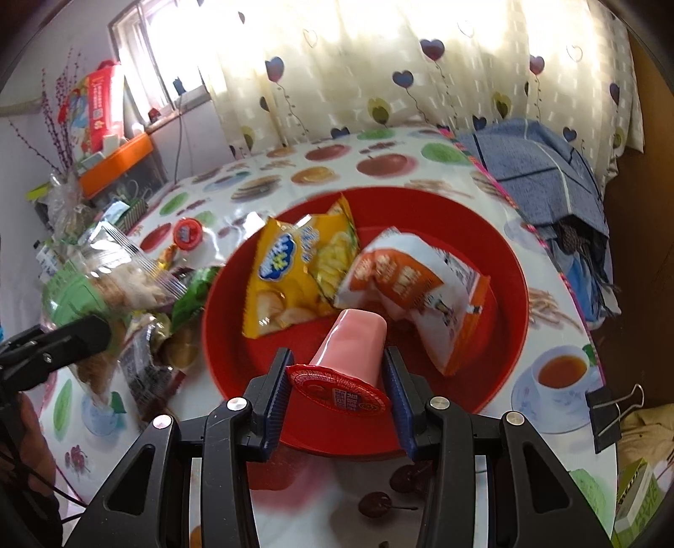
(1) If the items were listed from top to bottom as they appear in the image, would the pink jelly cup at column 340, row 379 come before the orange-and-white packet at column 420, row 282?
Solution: No.
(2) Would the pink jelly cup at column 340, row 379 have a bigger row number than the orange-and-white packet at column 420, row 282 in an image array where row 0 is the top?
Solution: Yes.
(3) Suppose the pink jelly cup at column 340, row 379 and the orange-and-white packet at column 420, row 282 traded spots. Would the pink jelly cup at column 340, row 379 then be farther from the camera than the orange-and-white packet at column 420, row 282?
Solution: Yes.
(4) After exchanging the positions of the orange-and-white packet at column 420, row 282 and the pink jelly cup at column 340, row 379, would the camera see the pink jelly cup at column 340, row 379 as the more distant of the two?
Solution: Yes.
